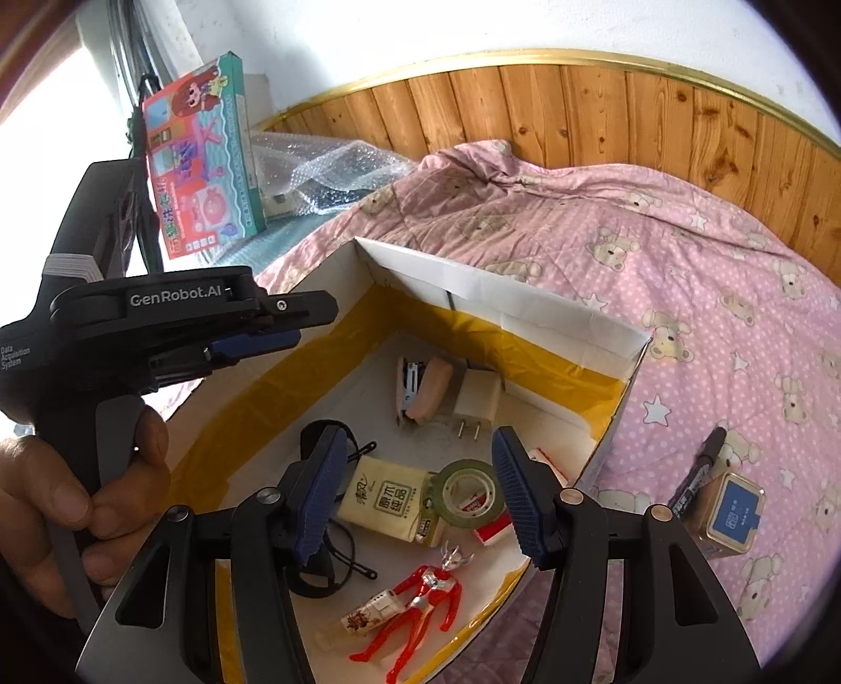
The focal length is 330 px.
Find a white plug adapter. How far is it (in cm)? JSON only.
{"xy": [476, 403], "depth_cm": 24.2}
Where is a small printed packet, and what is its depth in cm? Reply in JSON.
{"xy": [371, 613], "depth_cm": 16.0}
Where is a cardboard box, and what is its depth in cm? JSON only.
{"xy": [552, 311], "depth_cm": 15.8}
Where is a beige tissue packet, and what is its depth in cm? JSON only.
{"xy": [381, 498], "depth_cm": 20.9}
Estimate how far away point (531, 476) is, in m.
0.09
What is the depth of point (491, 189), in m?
0.45
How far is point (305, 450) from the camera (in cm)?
24.9
